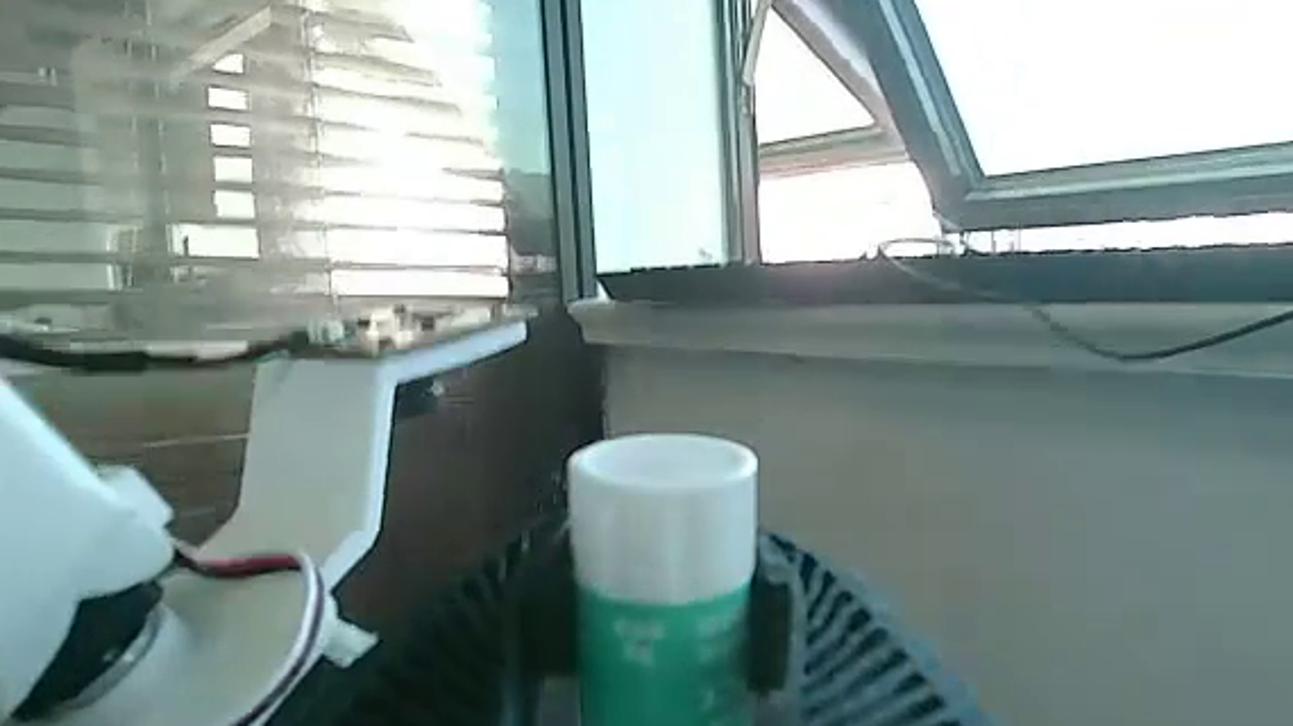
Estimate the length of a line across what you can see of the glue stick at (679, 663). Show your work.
Real span ~ 1.9 cm
Edge pixels: (579, 663), (747, 663)
Apparent span = 747 - 579 = 168 px
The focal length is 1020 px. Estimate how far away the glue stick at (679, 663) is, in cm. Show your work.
Distance = focal length * real span / apparent span = 1020 * 1.9 / 168 = 11.5 cm
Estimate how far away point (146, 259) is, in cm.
64.0
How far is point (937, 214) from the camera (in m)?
1.102
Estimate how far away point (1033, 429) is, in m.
0.526
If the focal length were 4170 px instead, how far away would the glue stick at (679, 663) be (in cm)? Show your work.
Distance = focal length * real span / apparent span = 4170 * 1.9 / 168 = 47.2 cm
